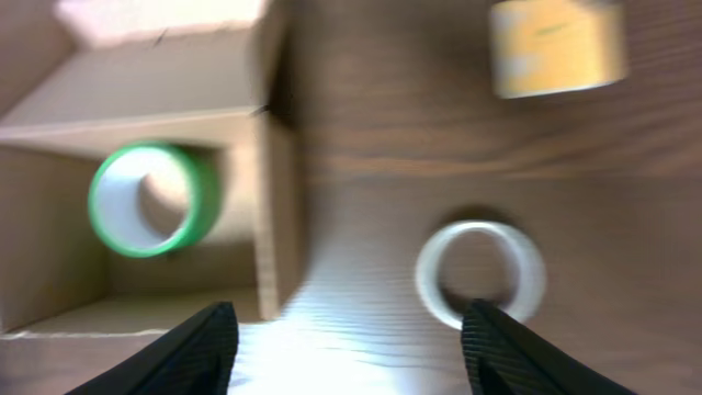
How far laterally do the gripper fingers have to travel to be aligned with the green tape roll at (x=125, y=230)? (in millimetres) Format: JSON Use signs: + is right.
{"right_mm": -191}
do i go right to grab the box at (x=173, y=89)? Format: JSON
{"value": false}
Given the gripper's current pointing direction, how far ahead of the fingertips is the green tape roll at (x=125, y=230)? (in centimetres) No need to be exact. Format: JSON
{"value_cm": 19}
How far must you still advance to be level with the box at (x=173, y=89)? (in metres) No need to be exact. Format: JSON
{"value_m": 0.19}
